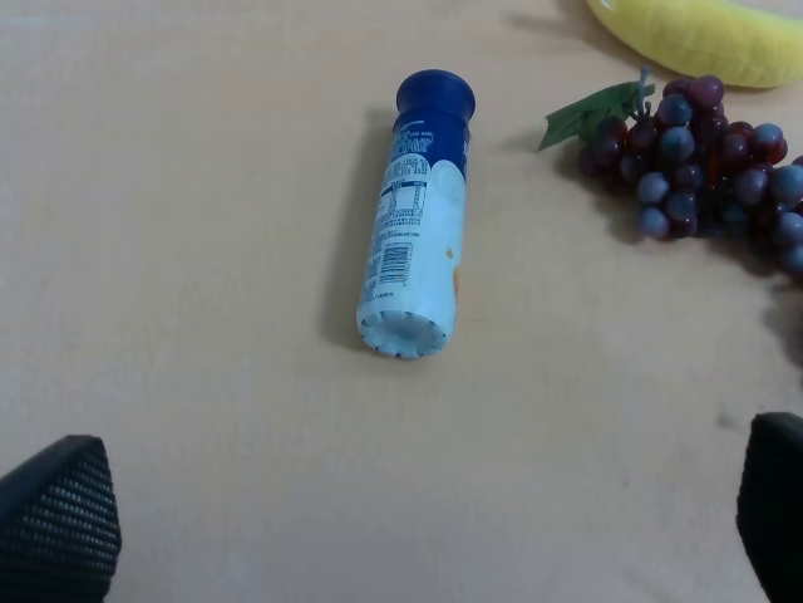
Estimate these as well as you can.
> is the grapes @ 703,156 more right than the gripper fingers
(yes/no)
yes
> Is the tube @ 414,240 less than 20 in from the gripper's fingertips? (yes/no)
yes
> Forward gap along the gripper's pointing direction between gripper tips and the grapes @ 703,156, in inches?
12.9 in
